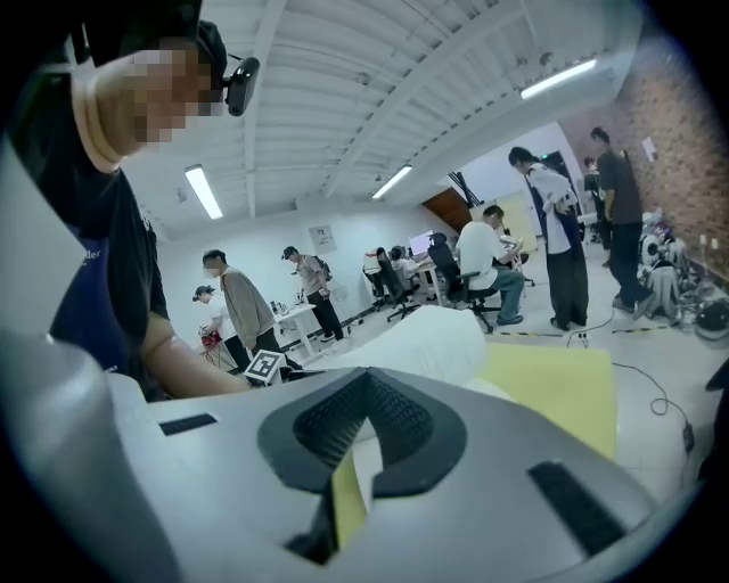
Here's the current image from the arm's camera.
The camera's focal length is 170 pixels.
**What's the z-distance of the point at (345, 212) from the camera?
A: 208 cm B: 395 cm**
B

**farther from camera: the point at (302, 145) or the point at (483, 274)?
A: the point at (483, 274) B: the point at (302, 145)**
B

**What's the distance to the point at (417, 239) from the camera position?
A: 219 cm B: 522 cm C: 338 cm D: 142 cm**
C

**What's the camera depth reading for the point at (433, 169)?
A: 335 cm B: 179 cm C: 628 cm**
A

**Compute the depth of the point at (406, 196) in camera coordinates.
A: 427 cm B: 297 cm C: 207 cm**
A

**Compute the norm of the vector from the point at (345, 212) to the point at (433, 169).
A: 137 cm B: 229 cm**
B

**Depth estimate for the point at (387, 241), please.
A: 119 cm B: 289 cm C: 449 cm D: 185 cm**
C

